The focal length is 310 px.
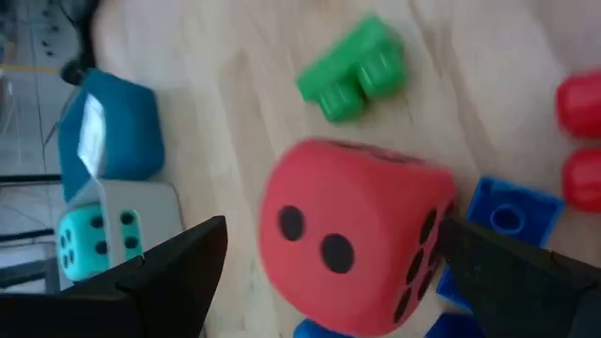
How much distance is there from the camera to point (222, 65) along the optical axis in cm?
30.3

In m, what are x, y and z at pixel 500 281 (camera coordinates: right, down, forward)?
(0.050, 0.028, 0.077)

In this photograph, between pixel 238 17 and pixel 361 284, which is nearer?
pixel 361 284

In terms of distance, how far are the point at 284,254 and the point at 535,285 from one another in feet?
0.332

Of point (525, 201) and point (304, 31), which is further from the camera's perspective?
point (304, 31)

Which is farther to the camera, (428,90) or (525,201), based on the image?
(428,90)

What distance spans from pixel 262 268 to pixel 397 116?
174 millimetres

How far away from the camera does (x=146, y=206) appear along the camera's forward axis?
1.064ft

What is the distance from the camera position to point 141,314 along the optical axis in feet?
0.198

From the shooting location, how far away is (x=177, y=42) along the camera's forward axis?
35.6cm

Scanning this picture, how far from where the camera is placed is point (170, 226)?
33.8 cm

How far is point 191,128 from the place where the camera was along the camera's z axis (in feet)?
1.119

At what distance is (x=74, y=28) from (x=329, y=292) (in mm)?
669

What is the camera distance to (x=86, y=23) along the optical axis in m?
0.539

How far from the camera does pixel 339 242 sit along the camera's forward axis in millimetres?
126

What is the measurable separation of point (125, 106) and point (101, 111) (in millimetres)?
29

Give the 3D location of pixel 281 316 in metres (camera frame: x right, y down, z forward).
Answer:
(-0.019, 0.124, 0.258)

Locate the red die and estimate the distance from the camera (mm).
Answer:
[352, 234], 122 mm
